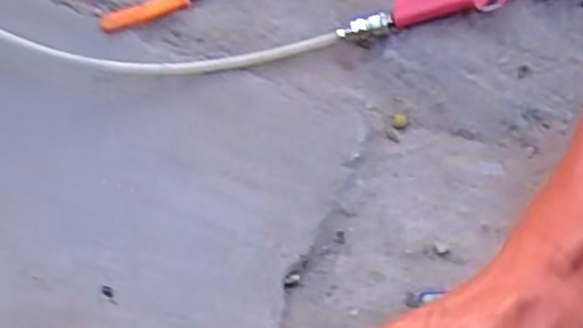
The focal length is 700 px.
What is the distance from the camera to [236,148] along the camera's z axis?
25.02 inches

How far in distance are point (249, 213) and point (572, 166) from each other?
0.365m

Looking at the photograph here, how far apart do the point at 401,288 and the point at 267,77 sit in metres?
0.239

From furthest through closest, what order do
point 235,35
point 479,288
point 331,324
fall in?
point 235,35
point 331,324
point 479,288

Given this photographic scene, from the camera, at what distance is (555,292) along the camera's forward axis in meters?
0.258

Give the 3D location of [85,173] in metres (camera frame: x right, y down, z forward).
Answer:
(-0.183, 0.008, 0.628)

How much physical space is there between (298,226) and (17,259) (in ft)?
0.806

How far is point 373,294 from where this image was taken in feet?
1.925

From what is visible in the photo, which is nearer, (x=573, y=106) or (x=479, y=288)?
(x=479, y=288)

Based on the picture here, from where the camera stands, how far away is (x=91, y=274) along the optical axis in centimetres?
60.1

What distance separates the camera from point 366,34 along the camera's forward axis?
0.678m

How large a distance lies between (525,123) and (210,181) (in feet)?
0.958

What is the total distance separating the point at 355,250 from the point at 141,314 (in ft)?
0.615

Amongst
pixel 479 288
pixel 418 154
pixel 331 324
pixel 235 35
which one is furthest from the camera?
pixel 235 35

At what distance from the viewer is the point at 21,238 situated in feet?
2.035

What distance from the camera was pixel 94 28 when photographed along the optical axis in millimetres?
702

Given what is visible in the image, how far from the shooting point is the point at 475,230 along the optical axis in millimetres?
603

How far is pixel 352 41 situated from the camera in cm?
68.2

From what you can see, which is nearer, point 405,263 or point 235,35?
point 405,263

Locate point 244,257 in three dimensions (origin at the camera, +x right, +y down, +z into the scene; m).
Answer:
(-0.039, 0.079, 0.598)

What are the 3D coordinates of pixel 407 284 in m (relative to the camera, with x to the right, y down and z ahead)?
(0.097, 0.100, 0.583)

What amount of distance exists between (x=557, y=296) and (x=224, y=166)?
1.332ft
